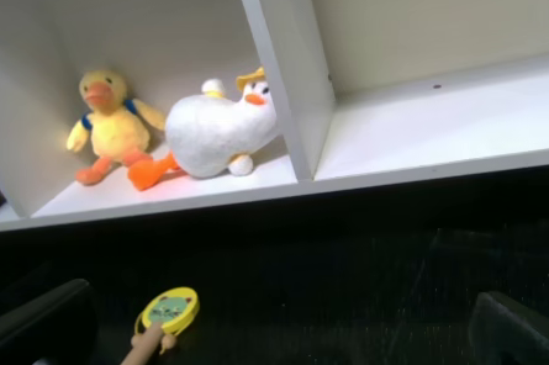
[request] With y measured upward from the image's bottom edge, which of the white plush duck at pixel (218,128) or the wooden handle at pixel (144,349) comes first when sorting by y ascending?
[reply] the wooden handle
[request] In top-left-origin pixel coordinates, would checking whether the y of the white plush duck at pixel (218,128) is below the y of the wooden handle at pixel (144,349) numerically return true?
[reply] yes
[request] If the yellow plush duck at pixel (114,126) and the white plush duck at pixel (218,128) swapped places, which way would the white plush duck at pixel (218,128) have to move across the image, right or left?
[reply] left
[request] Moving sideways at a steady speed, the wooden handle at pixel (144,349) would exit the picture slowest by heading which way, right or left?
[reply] right
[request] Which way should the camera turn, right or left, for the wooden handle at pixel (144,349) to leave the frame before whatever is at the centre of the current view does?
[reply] right
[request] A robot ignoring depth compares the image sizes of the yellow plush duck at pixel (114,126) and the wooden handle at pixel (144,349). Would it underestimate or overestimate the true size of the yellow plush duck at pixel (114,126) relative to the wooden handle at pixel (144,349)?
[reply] underestimate
